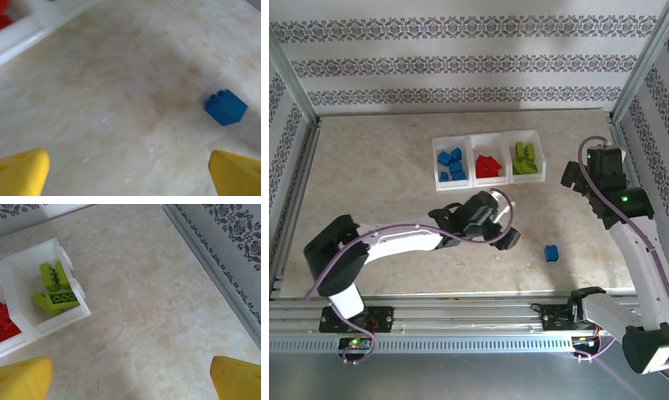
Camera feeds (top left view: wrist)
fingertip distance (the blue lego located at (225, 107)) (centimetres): 19.0
